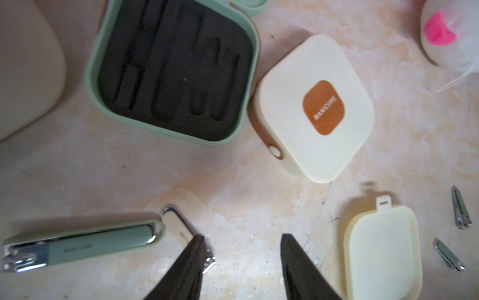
After a vertical flip (top swapped with bottom), which half of the image would the lid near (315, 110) be in, left or right?

right

A vertical partition drawn in the image halfway between the pink plush toy and the lid splits the picture in two. Which part holds the lid: right or left?

left

For the pink plush toy to switch to the other side of the gripper, must it move left or right in the camera's view?

left

